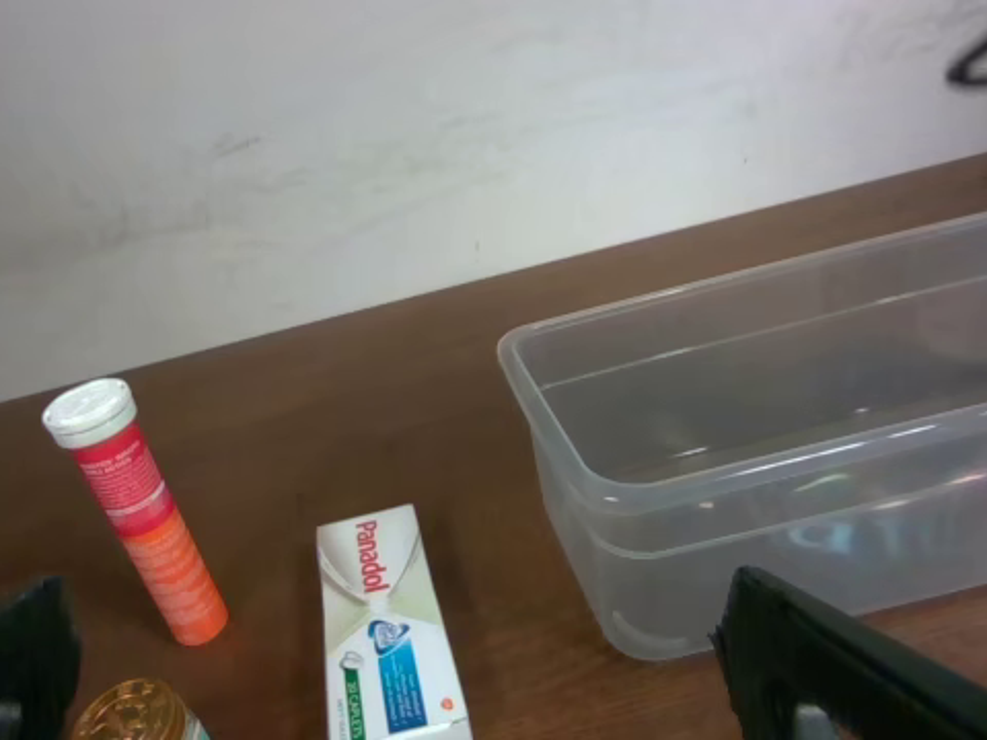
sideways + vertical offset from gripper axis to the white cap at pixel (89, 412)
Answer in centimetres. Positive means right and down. [-11.9, 5.3]
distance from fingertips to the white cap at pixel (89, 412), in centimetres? 19.8
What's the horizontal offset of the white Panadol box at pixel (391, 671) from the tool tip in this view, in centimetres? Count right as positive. -0.4
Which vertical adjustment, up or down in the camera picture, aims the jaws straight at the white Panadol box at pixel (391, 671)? down
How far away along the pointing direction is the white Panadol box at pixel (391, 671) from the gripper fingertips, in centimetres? 10.9
